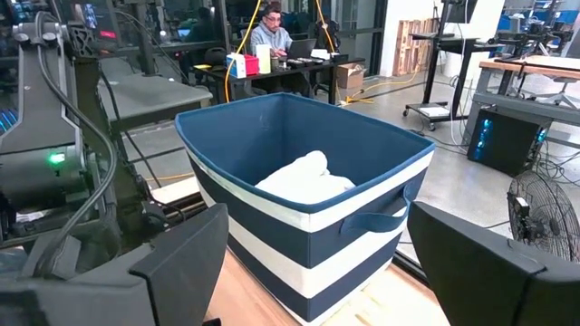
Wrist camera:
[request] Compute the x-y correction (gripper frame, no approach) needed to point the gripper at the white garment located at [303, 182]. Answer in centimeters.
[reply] 0.1 to the right, then 16.5 down
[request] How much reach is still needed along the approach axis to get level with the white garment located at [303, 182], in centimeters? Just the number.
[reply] 39.2
